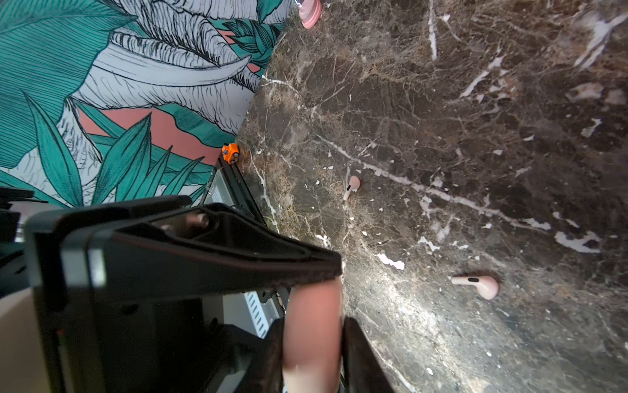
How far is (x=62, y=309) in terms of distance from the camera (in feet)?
0.24

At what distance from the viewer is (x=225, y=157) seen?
53.9 centimetres

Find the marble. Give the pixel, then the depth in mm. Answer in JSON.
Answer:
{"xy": [475, 101], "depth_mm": 205}

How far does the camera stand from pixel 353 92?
311 mm

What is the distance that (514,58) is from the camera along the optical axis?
0.620 feet

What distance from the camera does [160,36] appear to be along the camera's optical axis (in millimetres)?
420

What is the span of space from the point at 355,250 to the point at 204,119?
490 mm

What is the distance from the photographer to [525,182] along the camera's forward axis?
174 millimetres

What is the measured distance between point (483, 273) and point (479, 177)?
7.8cm

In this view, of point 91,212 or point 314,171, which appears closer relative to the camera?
point 91,212

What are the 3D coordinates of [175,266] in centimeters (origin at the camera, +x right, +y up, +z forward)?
(-4.4, -1.9, 7.1)

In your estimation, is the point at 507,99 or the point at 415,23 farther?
the point at 415,23

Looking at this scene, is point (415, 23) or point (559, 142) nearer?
point (559, 142)

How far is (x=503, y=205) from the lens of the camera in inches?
7.16

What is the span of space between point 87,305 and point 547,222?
0.27 metres

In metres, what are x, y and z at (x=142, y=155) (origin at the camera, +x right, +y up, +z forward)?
(-0.404, 0.107, 0.524)

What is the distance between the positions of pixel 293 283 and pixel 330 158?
0.26 metres

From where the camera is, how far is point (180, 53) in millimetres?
449
